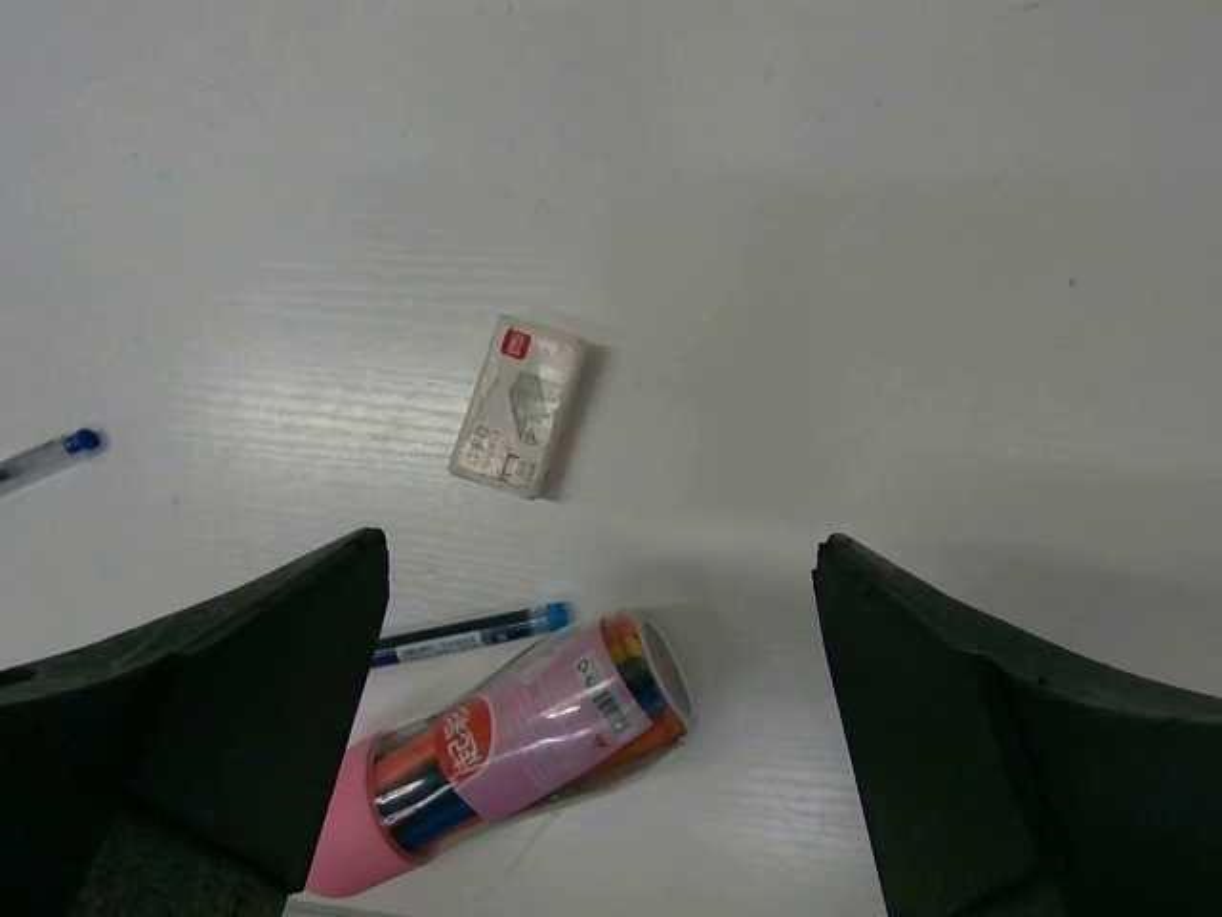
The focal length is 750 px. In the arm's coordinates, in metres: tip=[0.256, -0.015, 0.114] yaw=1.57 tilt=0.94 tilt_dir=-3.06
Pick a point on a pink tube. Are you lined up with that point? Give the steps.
Pink tube: pixel (508, 747)
Where the gripper would land if lowered straight down: (648, 529)
Gap right in the image: about -0.035 m
Gap up in the image: about -0.059 m
Image right, in the arm's axes = (cos(yaw), sin(yaw)) = (cos(1.57), sin(1.57)) = (0.001, 1.000)
Image up, in the arm's axes = (-sin(yaw), cos(yaw)) = (-1.000, 0.001)
Move = gap right * image right + gap up * image up = -0.035 * (0.001, 1.000) + (-0.059) * (-1.000, 0.001) = (0.059, -0.035) m
Target = tip + move = (0.256, -0.015) + (0.059, -0.035) = (0.315, -0.050) m
Distance to move = sqrt(0.059^2 + (-0.035)^2) = 0.069 m
Lined up (within 0.02 m)? 0.069 >= 0.02, so no
